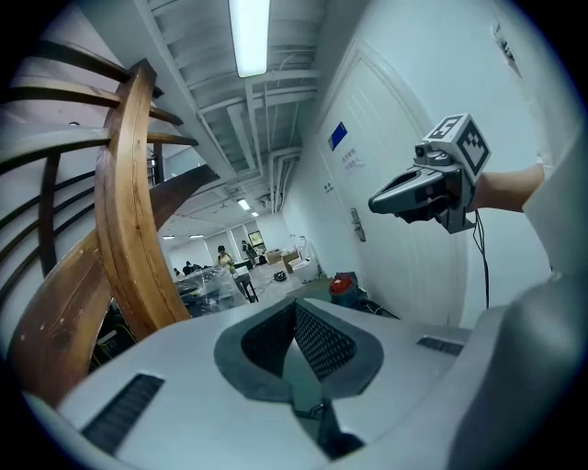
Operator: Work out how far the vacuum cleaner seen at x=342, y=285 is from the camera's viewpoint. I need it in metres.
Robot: 1.46
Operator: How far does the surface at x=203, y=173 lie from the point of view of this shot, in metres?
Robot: 1.38
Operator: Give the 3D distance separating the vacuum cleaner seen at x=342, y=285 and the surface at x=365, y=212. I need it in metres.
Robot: 0.84
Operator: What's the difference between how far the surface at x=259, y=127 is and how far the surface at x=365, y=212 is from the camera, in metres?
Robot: 0.42
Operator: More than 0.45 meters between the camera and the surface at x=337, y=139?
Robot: Yep
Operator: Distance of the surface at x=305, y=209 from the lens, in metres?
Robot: 2.95
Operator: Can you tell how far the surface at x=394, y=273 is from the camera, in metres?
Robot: 1.00
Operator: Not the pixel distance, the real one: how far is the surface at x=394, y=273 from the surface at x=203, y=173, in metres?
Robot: 2.21
